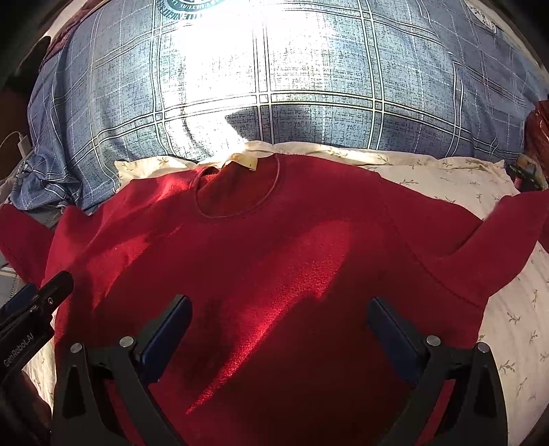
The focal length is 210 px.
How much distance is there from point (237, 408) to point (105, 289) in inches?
5.78

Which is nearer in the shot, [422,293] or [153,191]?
[422,293]

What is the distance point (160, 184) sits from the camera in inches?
9.05

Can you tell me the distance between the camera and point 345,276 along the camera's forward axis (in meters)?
0.134

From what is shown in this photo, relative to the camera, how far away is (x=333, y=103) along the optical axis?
9.32 inches

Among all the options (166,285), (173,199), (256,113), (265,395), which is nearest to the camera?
(265,395)

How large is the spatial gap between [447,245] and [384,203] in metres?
0.070

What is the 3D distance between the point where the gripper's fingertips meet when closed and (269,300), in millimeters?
9

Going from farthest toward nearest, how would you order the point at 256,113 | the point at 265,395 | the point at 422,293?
the point at 256,113 > the point at 422,293 > the point at 265,395

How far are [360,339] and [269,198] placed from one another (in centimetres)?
14.0

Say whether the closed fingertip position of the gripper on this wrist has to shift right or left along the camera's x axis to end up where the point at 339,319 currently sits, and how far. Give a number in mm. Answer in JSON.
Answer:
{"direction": "right", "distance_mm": 36}

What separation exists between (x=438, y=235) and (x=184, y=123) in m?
0.327

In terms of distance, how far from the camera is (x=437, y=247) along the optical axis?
5.30 inches

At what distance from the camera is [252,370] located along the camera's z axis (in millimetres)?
100

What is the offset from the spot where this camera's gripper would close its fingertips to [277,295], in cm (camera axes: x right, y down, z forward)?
(-0.1, 0.3, 0.3)

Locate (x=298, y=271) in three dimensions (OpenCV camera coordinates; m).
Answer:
(0.015, 0.026, 0.142)

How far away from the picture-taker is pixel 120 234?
0.176 m

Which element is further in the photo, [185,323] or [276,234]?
[276,234]

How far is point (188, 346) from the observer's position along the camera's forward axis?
11.0cm

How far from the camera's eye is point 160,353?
0.070m

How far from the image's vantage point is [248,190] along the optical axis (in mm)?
206

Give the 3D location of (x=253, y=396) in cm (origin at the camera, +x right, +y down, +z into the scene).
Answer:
(-1.3, 8.9, 8.9)

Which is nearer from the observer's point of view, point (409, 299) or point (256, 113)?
point (409, 299)

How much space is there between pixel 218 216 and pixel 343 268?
115 millimetres

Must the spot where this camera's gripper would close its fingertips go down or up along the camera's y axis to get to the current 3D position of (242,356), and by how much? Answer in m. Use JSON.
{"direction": "down", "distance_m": 0.035}

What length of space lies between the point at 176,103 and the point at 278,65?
0.491 ft

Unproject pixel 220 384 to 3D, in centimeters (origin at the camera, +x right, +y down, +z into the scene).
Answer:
(-3.2, 8.6, 9.4)
